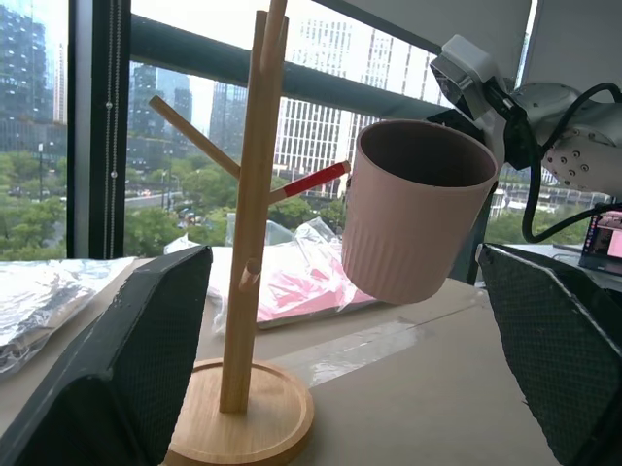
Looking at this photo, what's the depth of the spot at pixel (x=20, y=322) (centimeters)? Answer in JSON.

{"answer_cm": 30.0}

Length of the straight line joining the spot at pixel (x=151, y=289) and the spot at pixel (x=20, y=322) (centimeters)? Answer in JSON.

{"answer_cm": 31.4}

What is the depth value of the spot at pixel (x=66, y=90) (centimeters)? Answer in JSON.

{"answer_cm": 70.8}

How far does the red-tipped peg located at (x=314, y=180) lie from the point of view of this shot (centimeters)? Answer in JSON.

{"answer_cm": 22.8}

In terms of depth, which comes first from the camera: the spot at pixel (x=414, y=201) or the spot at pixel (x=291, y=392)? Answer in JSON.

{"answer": "spot at pixel (x=414, y=201)"}

